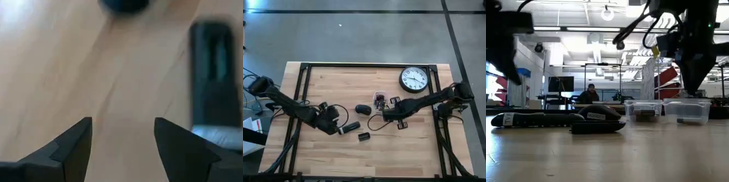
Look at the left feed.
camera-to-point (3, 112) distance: 7.9 inches
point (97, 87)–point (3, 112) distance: 4.6 inches
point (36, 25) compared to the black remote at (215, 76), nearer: the black remote at (215, 76)
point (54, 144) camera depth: 2.7 inches
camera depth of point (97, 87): 7.8 inches
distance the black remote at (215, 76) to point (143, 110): 2.9 inches
